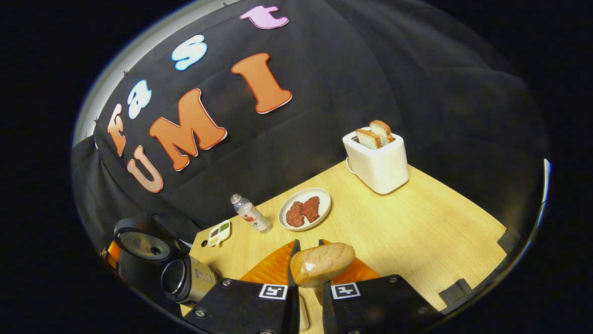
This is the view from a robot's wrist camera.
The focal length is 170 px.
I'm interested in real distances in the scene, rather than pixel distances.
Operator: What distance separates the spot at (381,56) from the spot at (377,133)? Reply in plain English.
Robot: It's about 52.4 centimetres.
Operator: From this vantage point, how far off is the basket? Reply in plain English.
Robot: I can't spot any basket.
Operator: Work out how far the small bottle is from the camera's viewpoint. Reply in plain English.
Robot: Looks like 49.7 centimetres.
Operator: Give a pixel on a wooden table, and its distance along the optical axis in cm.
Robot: (412,226), 27.8 centimetres
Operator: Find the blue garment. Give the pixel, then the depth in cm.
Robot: I don't see the blue garment anywhere in the frame.
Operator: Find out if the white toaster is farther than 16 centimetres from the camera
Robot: Yes.
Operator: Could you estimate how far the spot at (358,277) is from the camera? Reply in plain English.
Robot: 7.5 centimetres, roughly.
